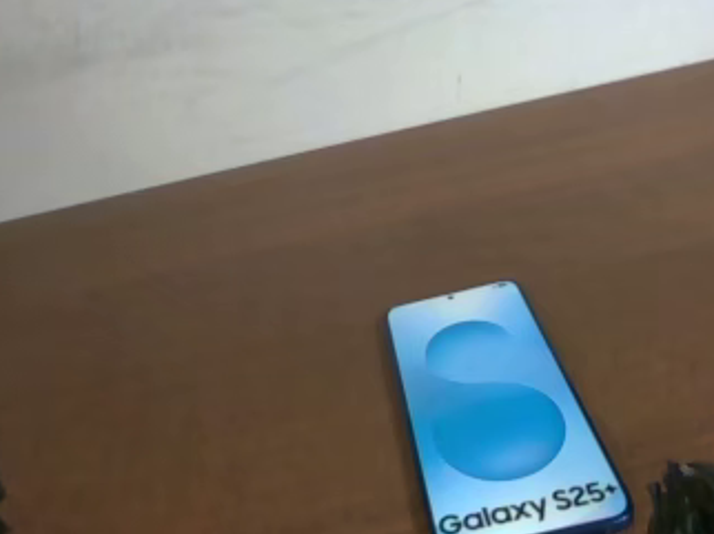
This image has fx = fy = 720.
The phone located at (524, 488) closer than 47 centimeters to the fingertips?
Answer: Yes.
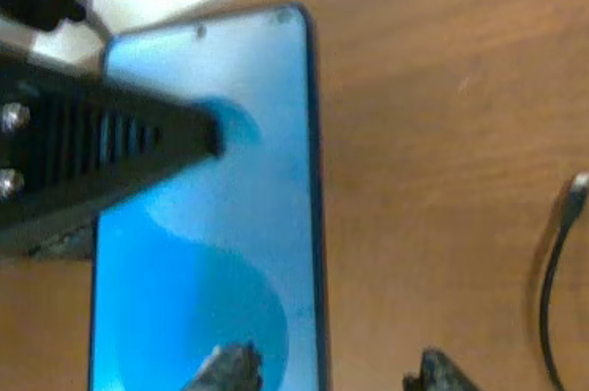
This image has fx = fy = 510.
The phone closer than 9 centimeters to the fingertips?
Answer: Yes.
